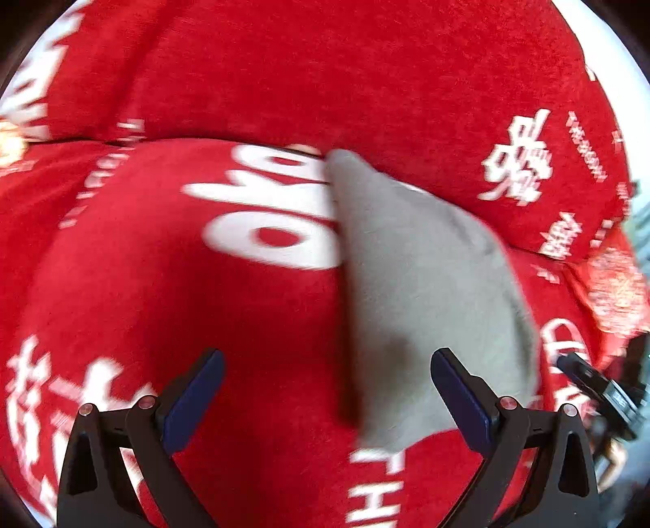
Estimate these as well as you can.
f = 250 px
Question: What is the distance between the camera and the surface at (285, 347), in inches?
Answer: The surface at (285, 347) sits about 6.5 in away.

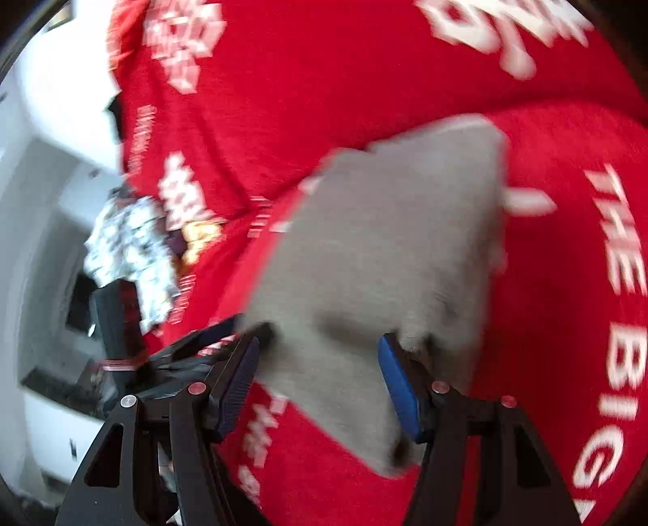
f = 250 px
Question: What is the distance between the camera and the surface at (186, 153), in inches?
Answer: The surface at (186, 153) sits about 20.5 in away.

